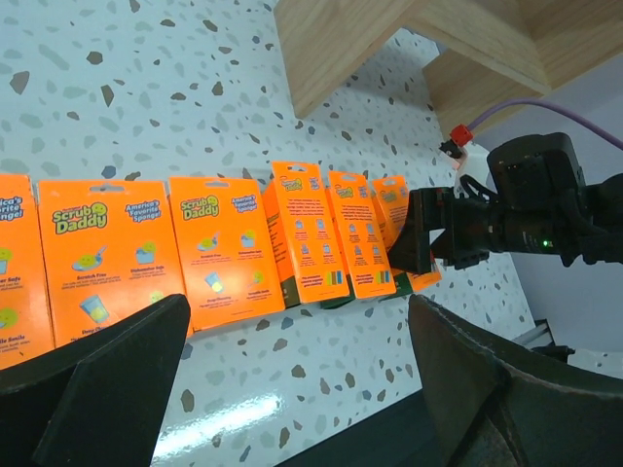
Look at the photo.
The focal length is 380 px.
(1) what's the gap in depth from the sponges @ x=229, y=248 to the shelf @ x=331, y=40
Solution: 4.3 inches
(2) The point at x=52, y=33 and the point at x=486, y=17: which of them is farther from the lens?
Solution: the point at x=486, y=17
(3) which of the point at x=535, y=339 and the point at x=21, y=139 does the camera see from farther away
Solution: the point at x=535, y=339
